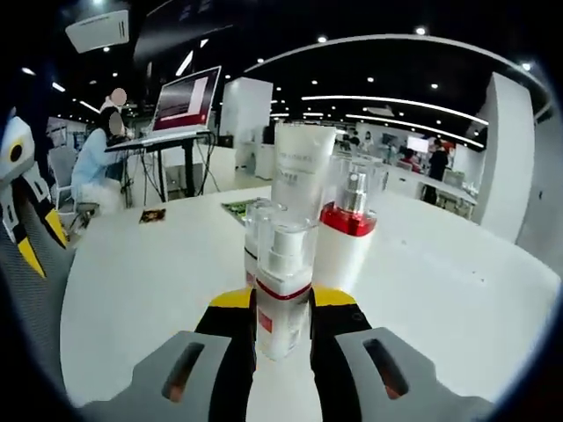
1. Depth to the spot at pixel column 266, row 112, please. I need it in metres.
4.45
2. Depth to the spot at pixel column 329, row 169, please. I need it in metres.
0.13
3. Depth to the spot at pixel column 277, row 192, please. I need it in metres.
0.16
